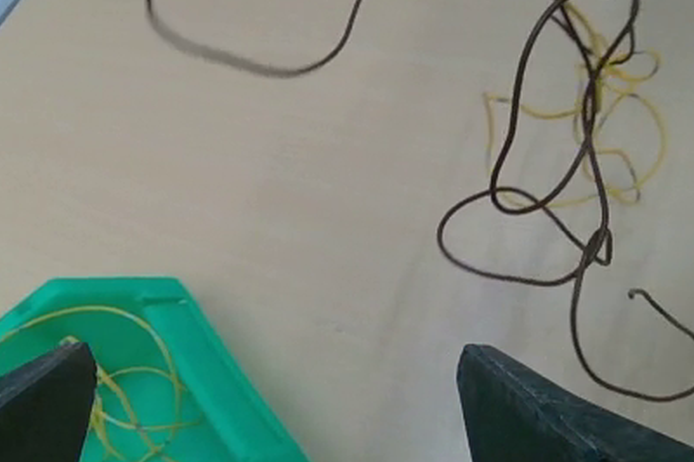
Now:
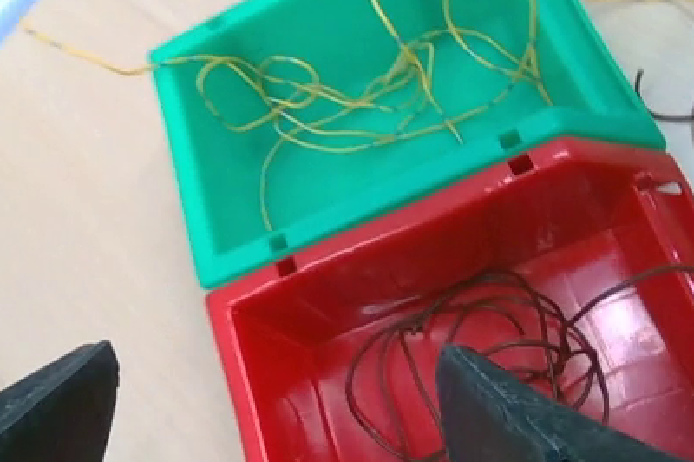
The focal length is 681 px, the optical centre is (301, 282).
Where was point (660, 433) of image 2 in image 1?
out of view
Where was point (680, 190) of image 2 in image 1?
out of view
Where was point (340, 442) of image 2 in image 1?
out of view
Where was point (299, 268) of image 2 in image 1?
out of view
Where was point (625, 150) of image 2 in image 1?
out of view
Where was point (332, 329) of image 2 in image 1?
out of view
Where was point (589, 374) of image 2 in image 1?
out of view
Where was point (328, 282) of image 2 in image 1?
out of view
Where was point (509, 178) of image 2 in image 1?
out of view
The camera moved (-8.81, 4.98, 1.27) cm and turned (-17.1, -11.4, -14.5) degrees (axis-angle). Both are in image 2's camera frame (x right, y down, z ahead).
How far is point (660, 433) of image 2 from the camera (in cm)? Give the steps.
Same point in image 1: out of view, so can't triangulate
Depth ~ 25.2 cm
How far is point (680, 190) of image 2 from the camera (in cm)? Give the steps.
Same point in image 1: out of view, so can't triangulate
Depth ~ 24.6 cm
